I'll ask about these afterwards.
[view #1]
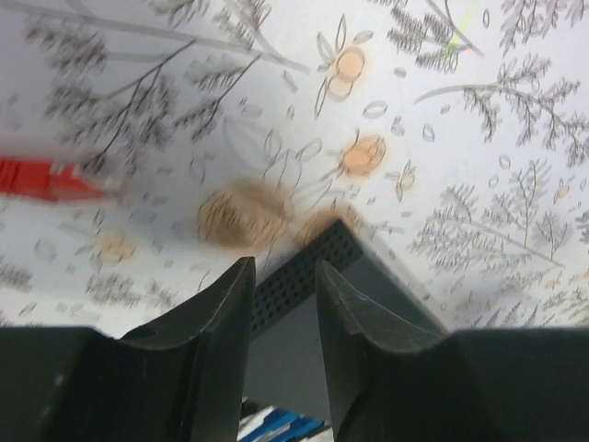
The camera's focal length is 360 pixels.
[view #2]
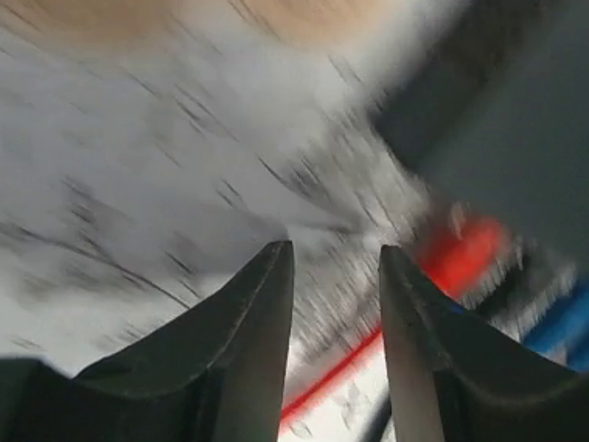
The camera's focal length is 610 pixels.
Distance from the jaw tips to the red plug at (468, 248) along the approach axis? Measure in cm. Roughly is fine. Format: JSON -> {"value_cm": 1}
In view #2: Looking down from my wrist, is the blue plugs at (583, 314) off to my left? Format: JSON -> {"value": false}
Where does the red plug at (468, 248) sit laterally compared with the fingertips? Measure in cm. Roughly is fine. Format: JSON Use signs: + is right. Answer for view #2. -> {"right_cm": 4}
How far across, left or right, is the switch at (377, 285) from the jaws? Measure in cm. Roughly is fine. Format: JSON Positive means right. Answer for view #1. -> {"right_cm": 4}
